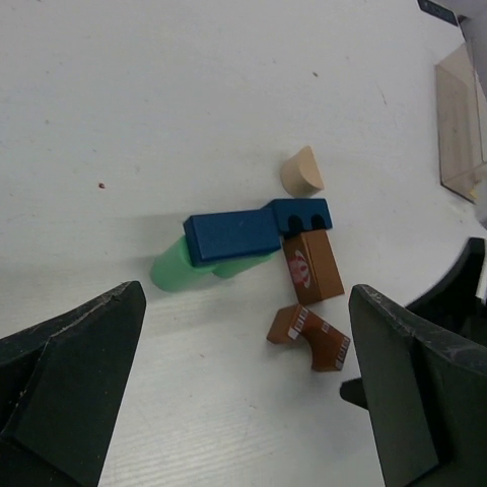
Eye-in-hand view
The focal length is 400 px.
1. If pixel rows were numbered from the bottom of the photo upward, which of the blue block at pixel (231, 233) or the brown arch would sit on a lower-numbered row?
the brown arch
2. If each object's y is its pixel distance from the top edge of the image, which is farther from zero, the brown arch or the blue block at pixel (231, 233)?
the brown arch
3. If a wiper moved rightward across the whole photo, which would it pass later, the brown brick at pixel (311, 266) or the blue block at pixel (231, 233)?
the brown brick
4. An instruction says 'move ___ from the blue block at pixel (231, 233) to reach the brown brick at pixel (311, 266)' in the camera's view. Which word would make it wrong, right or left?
left
